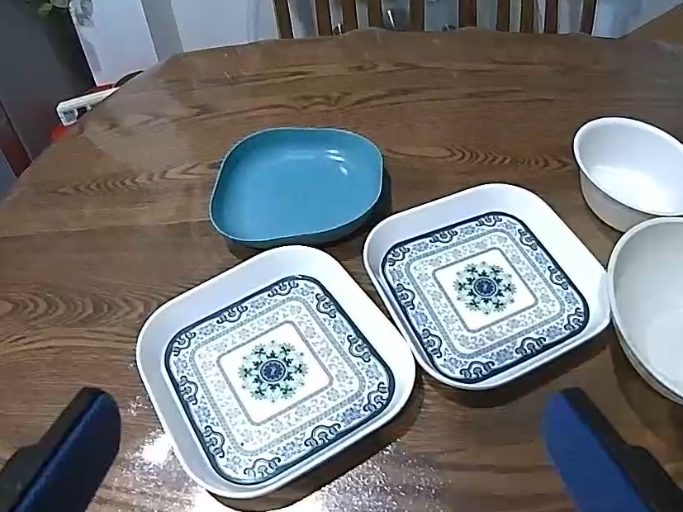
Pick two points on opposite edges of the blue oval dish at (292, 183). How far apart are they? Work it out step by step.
Real size ≈ 13.2 cm
Edge pixels: (214, 187), (381, 187)
Size in the image = 381 - 214 = 167 px
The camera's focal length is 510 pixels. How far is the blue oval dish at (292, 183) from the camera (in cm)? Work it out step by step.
Distance from the camera = focal length × real size / size in the image = 510 × 13.2 / 167 = 40.3 cm
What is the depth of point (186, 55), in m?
0.623
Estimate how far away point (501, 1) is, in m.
1.131
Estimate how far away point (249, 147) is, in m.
0.420
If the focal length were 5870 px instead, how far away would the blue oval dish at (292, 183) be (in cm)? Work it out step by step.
Distance from the camera = focal length × real size / size in the image = 5870 × 13.2 / 167 = 464.0 cm
